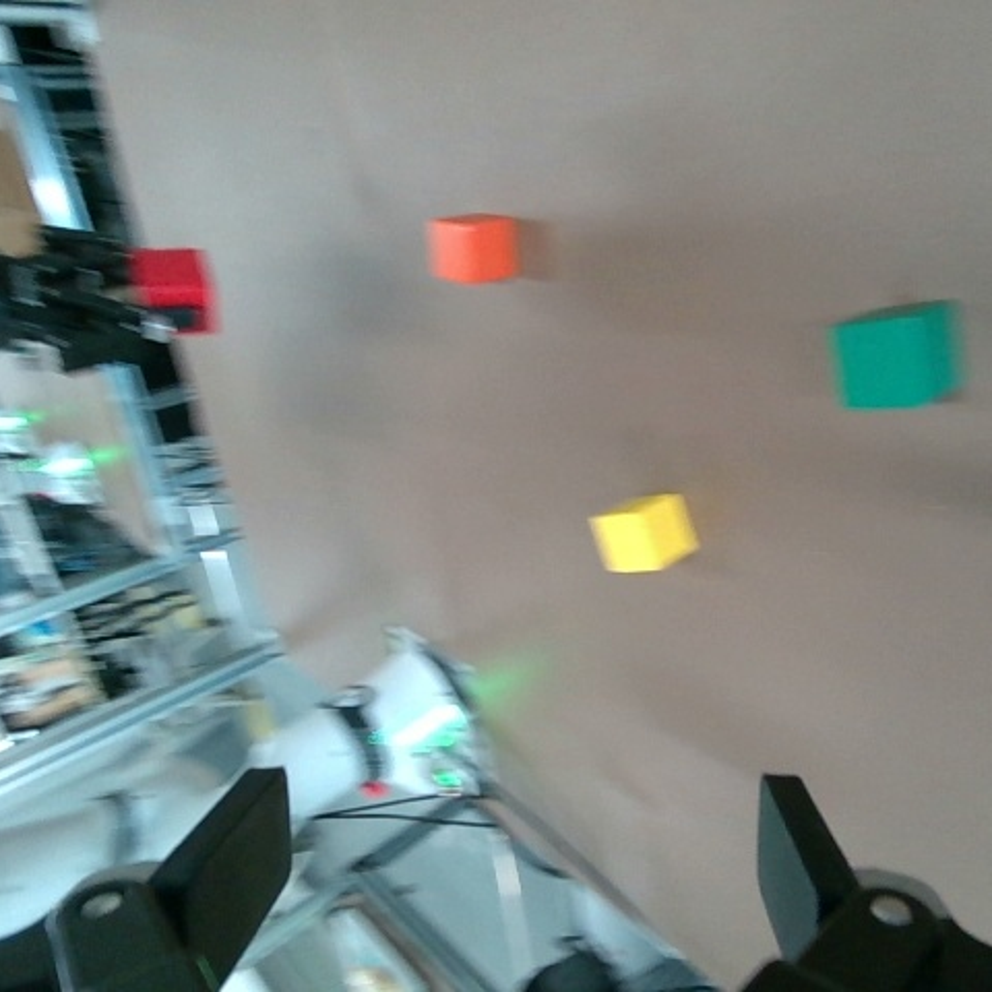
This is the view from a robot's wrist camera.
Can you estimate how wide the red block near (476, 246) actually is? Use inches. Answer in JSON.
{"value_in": 2.1}
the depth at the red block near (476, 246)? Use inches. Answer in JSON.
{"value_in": 26.4}
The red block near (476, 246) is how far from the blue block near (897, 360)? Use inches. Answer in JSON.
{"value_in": 15.0}
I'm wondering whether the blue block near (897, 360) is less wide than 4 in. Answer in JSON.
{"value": true}
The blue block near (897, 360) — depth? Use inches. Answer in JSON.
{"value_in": 16.8}
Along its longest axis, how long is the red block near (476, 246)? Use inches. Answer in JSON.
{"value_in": 3.0}
